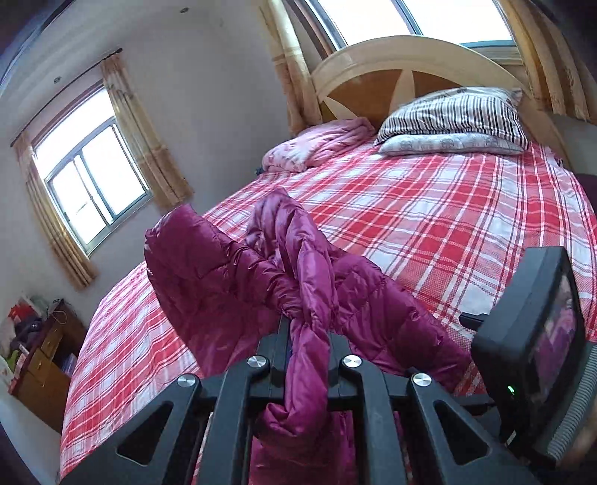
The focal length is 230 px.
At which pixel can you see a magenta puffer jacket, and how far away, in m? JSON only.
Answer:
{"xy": [223, 283], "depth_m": 0.163}

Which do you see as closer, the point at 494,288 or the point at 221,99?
the point at 494,288

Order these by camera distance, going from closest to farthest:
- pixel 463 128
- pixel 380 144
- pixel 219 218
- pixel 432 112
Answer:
pixel 463 128 < pixel 432 112 < pixel 380 144 < pixel 219 218

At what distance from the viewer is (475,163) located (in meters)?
0.431

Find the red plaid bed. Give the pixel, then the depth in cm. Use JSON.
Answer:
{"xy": [428, 223], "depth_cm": 35.0}

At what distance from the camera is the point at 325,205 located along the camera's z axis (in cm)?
60.2

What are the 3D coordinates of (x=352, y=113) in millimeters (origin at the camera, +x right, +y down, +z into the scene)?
(300, -845, 1136)

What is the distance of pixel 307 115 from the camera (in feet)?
4.504

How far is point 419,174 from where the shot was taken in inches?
20.56

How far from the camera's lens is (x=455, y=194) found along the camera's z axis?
0.379 metres

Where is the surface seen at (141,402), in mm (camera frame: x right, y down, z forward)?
(-297, 271, 287)

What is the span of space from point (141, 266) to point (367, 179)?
123.0cm

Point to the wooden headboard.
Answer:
(410, 63)

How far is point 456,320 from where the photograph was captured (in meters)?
0.210

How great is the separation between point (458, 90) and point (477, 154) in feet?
1.017

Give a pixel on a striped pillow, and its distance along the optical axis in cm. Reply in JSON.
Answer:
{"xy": [455, 119], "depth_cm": 50.3}

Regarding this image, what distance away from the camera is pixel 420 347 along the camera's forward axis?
0.585ft

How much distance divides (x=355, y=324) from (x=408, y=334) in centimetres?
5.4

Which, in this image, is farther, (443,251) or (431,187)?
(431,187)

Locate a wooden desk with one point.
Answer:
[40,358]

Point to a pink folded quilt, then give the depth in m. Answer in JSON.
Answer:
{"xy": [317, 146], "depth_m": 0.995}

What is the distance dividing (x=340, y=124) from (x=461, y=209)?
981mm

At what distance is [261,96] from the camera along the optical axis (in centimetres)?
188.9
